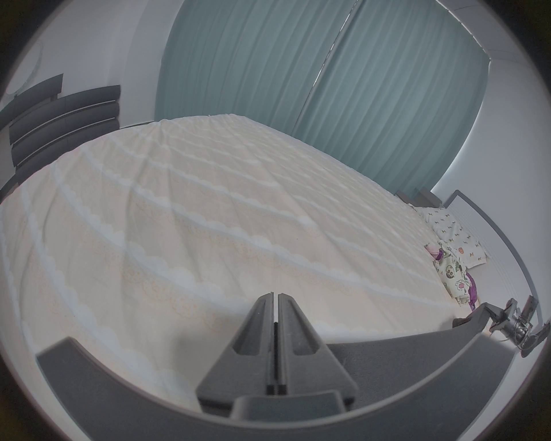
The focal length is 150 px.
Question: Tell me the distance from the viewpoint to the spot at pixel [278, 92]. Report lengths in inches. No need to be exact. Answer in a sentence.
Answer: Measured from the camera, the spot at pixel [278, 92] is 40 inches away.

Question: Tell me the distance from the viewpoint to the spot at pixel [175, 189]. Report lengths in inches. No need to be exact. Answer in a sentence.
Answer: Measured from the camera, the spot at pixel [175, 189] is 7 inches away.

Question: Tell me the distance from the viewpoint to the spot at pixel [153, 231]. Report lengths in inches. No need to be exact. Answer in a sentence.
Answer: Measured from the camera, the spot at pixel [153, 231] is 5 inches away.

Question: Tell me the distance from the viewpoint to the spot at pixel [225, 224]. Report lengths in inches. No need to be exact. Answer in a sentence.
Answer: Measured from the camera, the spot at pixel [225, 224] is 7 inches away.

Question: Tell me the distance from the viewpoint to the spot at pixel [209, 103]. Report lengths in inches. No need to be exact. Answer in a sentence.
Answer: Measured from the camera, the spot at pixel [209, 103] is 45 inches away.

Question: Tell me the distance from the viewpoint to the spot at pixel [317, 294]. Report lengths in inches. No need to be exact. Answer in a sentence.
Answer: Measured from the camera, the spot at pixel [317, 294] is 6 inches away.

